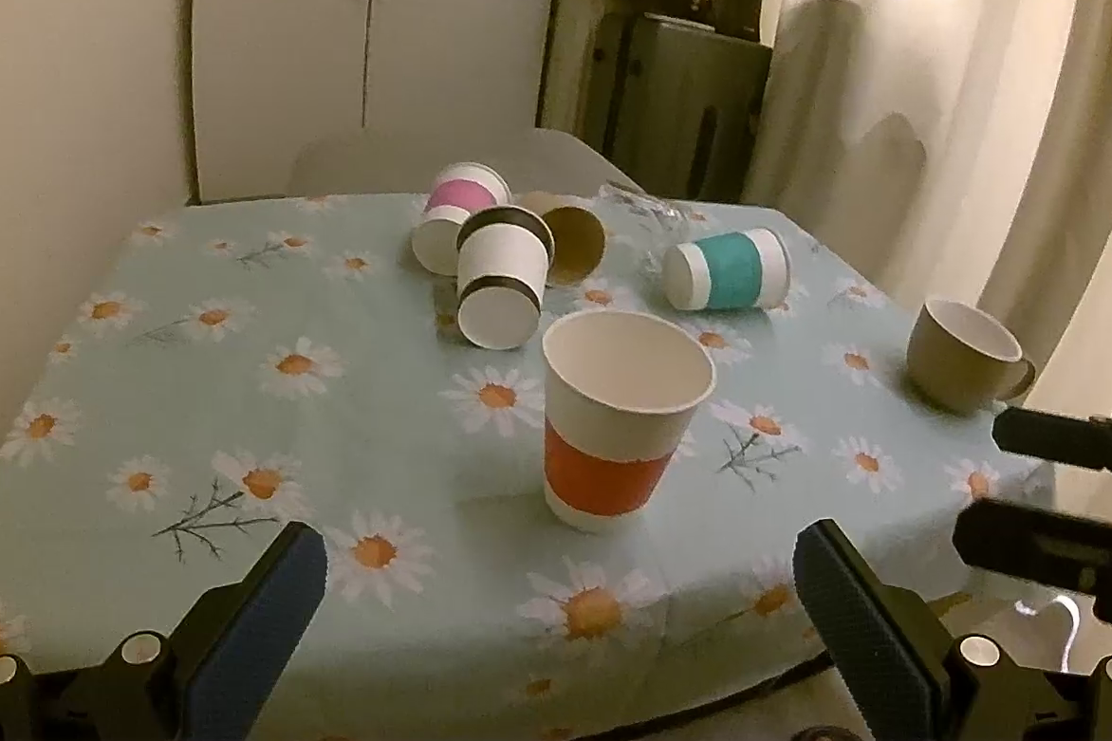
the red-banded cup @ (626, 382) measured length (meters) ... 0.096
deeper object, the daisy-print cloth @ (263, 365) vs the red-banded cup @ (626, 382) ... daisy-print cloth
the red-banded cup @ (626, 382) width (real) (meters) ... 0.061
